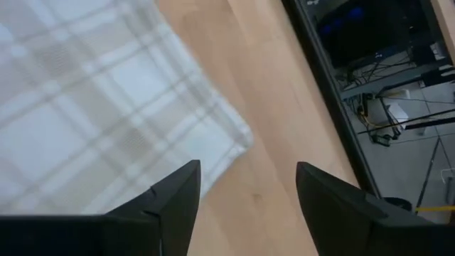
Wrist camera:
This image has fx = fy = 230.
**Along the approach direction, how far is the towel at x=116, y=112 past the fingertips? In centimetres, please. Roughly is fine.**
7 centimeters

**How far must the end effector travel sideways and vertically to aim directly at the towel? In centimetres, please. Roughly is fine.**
9 centimeters to the left, then 1 centimeter up

